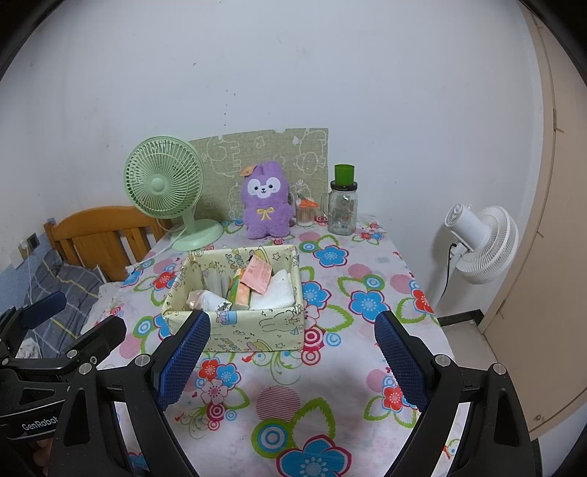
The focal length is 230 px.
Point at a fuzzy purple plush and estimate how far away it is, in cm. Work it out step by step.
Pixel: (268, 214)
Opposite edges: (243, 202), (287, 198)
Span in pixels = √((287 - 243)² + (202 - 198)²) = 44 px
Real span ≈ 12.3 cm
Distance from the camera = focal length · real span / span in pixels = 230 · 12.3 / 44 = 64.3 cm
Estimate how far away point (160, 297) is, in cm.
43.4
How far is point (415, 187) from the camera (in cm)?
66.9
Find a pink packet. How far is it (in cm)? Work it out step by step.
Pixel: (257, 272)
Opposite edges: (245, 268), (269, 280)
Span in pixels = √((269 - 245)² + (280 - 268)²) = 27 px
Real span ≈ 4.1 cm
Distance from the camera = focal length · real span / span in pixels = 230 · 4.1 / 27 = 34.9 cm
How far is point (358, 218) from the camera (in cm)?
70.1
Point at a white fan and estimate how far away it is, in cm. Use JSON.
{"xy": [476, 247], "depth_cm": 56.1}
